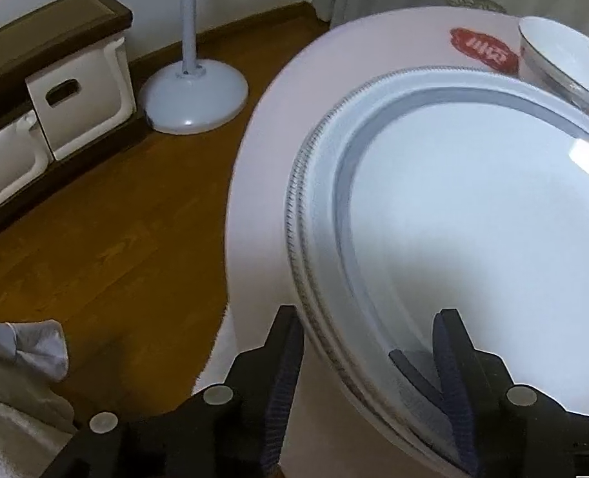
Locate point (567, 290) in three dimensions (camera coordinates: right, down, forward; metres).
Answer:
(0.122, 0.025, 0.157)

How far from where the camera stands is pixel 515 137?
191mm

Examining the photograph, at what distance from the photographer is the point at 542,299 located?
0.156 m

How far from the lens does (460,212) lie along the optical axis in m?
0.173

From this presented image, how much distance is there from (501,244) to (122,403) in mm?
951

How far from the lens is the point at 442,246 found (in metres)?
0.164

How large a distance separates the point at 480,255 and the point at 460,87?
0.283 ft

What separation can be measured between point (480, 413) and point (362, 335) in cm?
5.1

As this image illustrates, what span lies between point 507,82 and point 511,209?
7.3 cm

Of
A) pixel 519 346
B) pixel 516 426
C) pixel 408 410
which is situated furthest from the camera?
pixel 519 346

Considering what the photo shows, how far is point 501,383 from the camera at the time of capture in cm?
7.8

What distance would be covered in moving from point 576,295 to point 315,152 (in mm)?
133

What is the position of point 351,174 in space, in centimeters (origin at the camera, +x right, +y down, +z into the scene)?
(2.2, -2.5, 15.9)

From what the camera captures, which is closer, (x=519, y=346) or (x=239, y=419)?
(x=239, y=419)

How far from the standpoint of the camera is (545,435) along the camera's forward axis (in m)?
0.058

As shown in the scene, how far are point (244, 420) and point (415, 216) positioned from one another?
11.9 cm

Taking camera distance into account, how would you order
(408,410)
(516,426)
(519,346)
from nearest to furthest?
(516,426) → (408,410) → (519,346)

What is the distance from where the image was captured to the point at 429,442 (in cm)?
9.7

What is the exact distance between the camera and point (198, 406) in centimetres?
7.7

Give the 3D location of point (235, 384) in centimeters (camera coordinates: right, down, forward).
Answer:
(-1.3, 3.2, 8.6)

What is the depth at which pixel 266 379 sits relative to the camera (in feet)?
0.282

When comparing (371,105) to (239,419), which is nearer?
(239,419)

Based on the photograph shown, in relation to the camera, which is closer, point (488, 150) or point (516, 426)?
point (516, 426)
